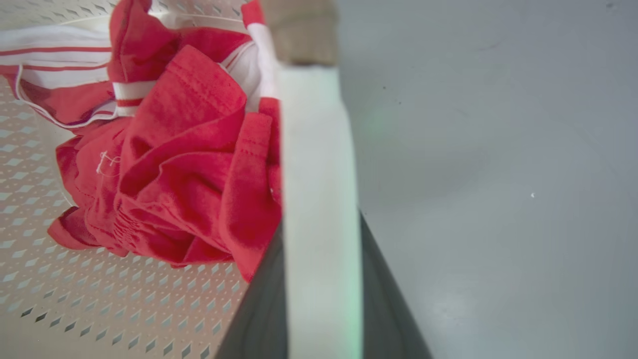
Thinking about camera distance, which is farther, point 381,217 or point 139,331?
point 381,217

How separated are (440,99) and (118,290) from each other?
0.29m

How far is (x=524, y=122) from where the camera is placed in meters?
0.20

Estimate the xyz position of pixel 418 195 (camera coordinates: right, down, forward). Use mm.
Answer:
(95, 17, 229)

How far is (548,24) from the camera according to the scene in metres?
0.17

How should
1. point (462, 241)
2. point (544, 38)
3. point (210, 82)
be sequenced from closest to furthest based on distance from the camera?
point (210, 82)
point (544, 38)
point (462, 241)

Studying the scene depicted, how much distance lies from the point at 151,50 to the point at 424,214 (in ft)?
0.79

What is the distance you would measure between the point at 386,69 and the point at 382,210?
12.5 cm

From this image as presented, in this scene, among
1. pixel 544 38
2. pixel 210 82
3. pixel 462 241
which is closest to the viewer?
pixel 210 82

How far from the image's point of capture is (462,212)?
0.23m

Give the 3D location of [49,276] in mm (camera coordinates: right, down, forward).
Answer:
(-209, 79, 180)

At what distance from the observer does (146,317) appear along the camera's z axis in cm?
16.9

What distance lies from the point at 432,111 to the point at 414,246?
125 mm

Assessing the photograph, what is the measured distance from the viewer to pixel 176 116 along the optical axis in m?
0.13

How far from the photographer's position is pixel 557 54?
176mm

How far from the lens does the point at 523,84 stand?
0.19 m

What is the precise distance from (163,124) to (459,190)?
23.5 cm

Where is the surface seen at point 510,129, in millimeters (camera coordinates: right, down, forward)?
(162, -39, 200)

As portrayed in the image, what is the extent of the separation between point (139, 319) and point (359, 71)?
9.70 inches

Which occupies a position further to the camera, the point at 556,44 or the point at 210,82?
the point at 556,44

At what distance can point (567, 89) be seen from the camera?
7.21 inches

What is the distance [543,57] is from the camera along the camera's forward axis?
17.8cm
